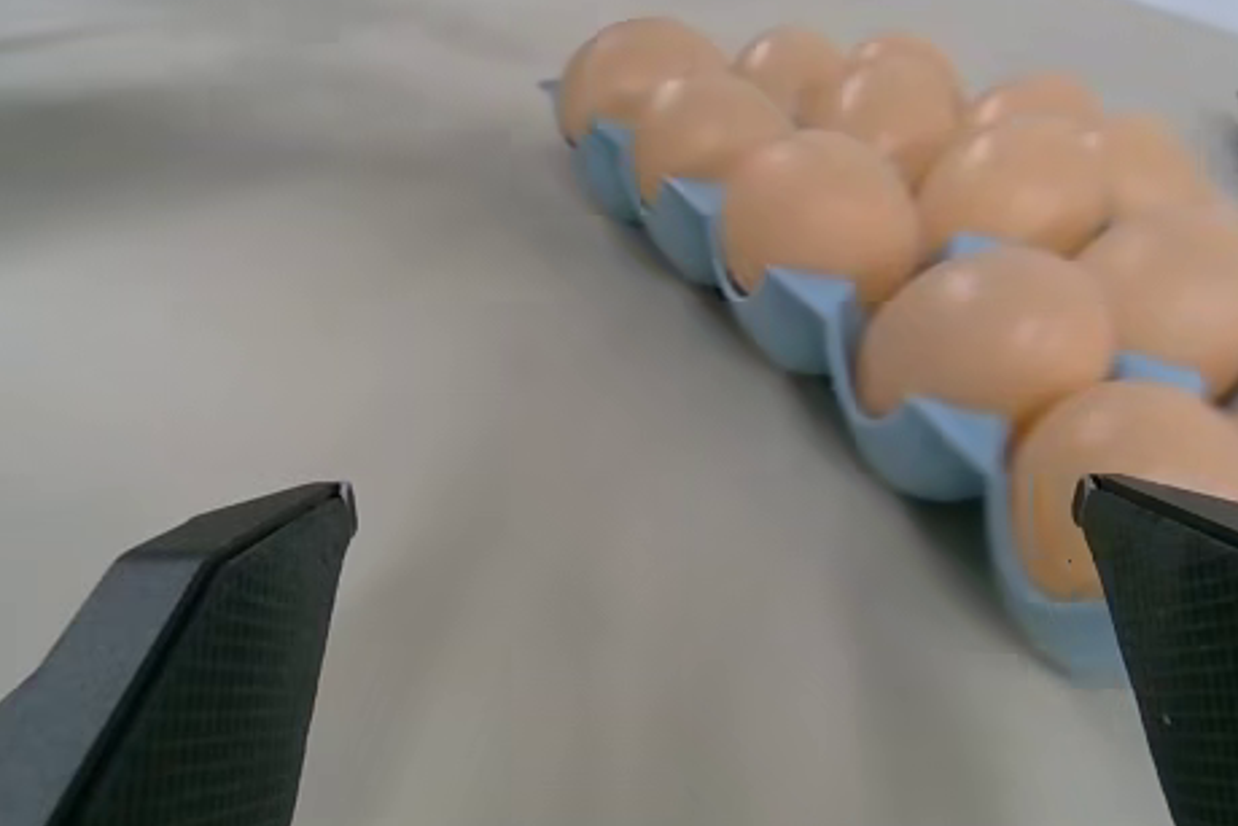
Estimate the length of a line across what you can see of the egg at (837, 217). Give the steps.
Real span: about 4.2 cm
Edges: (725, 205), (918, 227)
Span in pixels = sqrt((918 - 725)^2 + (227 - 205)^2) = 194 px
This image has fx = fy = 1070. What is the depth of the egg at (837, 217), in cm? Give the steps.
Depth = focal length * real span / span in pixels = 1070 * 4.2 / 194 = 23.2 cm
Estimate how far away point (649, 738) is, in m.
0.153
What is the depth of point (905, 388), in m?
0.192
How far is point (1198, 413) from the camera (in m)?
0.171
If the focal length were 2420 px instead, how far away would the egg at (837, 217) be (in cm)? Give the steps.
Depth = focal length * real span / span in pixels = 2420 * 4.2 / 194 = 52.4 cm
